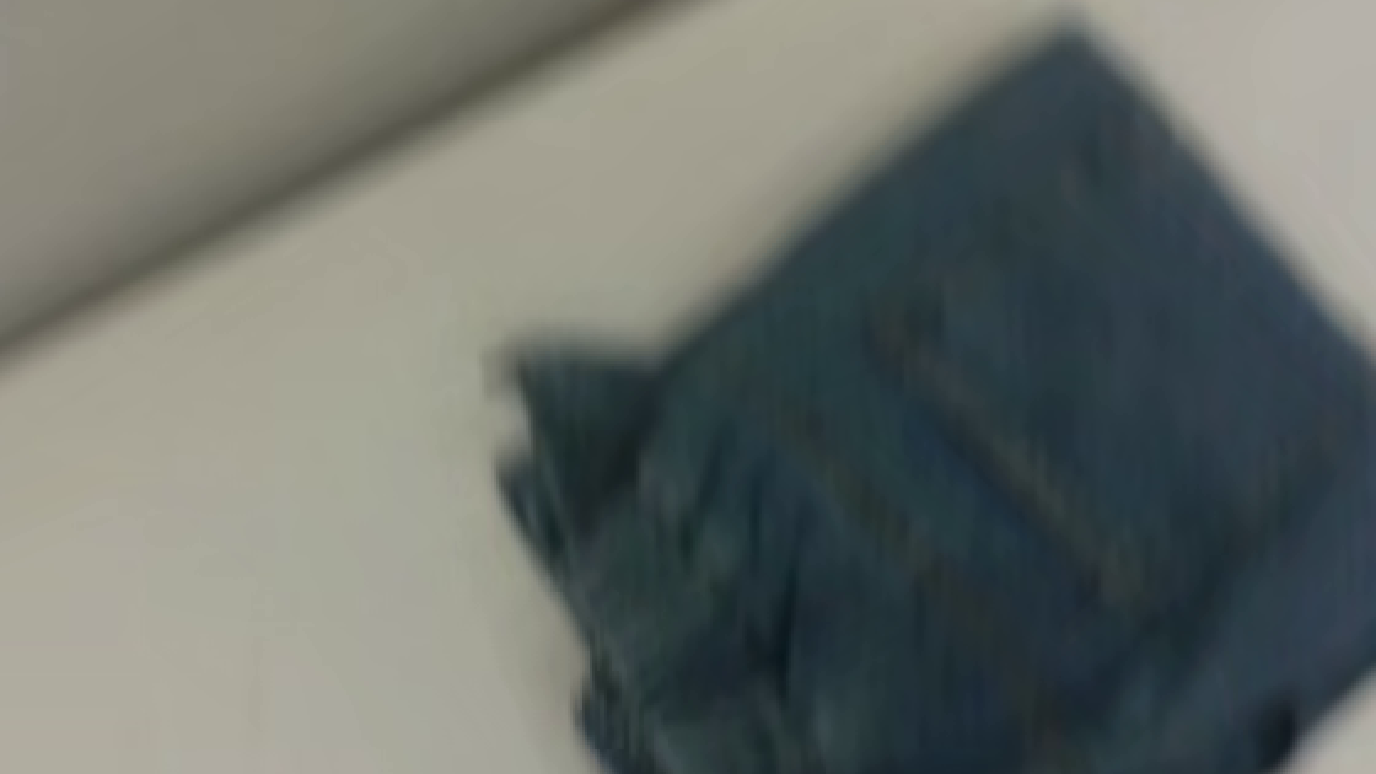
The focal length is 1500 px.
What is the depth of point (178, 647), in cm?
53.0
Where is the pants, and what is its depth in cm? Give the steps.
Position in the image: (961, 527)
Edge pixels: (593, 745), (1321, 310)
Size in the image = sqrt((1321 - 593)^2 + (745 - 310)^2) = 848 px
Real size ≈ 25.8 cm
Depth = focal length * real size / size in the image = 1500 * 25.8 / 848 = 45.6 cm
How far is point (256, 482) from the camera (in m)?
0.536
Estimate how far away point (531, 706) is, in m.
0.497
